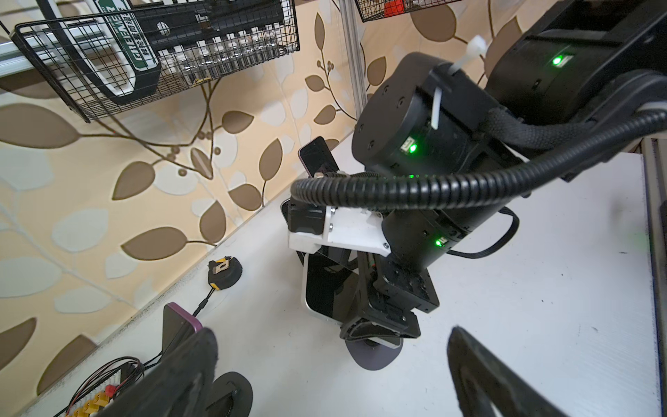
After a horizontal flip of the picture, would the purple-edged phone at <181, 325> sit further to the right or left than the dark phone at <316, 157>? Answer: right
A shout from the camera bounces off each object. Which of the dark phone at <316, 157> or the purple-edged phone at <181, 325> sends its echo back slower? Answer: the dark phone
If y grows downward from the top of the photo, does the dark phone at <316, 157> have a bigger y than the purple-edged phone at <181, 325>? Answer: no
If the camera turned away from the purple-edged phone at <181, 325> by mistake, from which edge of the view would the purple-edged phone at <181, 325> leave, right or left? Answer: left
